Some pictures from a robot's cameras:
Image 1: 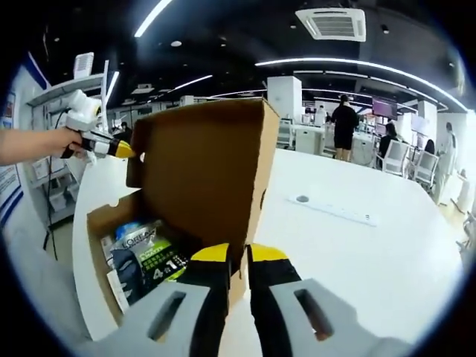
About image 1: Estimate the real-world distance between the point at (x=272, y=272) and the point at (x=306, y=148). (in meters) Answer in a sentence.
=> The Euclidean distance from the point at (x=272, y=272) to the point at (x=306, y=148) measures 3.10 meters.
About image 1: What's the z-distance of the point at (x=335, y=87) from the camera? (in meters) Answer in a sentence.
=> Along the camera's viewing axis, the point at (x=335, y=87) is 4.49 meters out.
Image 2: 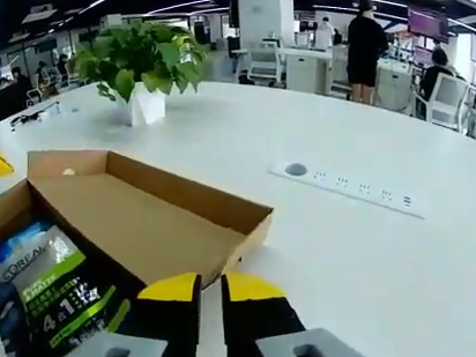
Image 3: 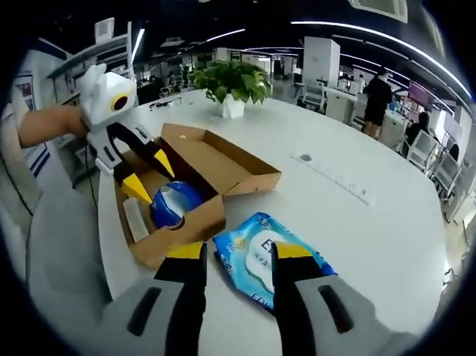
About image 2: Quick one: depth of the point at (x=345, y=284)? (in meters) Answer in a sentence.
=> Along the camera's viewing axis, the point at (x=345, y=284) is 0.23 meters out.
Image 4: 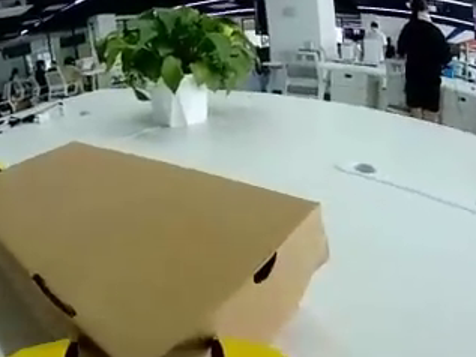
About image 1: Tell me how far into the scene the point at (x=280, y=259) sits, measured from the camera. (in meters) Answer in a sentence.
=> From where the picture was taken, the point at (x=280, y=259) is about 0.08 meters away.
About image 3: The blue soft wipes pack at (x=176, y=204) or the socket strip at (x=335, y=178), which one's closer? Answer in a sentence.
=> Between the socket strip at (x=335, y=178) and the blue soft wipes pack at (x=176, y=204), the one more in the foreground is the blue soft wipes pack.
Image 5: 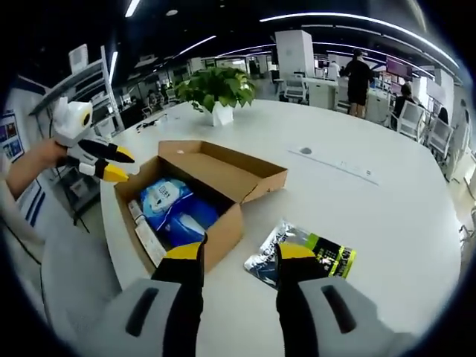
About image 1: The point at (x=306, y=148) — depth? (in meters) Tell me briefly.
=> The scene depth at the point at (x=306, y=148) is 2.83 meters.
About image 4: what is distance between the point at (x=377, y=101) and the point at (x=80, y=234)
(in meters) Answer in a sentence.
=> Taking depth into account, the point at (x=377, y=101) and the point at (x=80, y=234) are 3.35 meters apart.
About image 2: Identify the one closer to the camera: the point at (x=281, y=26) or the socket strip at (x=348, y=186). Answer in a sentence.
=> Of the point at (x=281, y=26) and the socket strip at (x=348, y=186), the lower depth value goes to the socket strip at (x=348, y=186).
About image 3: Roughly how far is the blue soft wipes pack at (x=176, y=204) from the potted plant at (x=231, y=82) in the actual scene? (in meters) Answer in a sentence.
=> Between the blue soft wipes pack at (x=176, y=204) and the potted plant at (x=231, y=82), the distance is 0.56 meters.
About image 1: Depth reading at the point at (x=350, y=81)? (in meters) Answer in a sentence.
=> From the lens, the point at (x=350, y=81) is about 3.70 meters away.
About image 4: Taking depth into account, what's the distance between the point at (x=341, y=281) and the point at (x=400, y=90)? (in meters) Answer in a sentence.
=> Between the point at (x=341, y=281) and the point at (x=400, y=90), the distance is 2.98 meters.
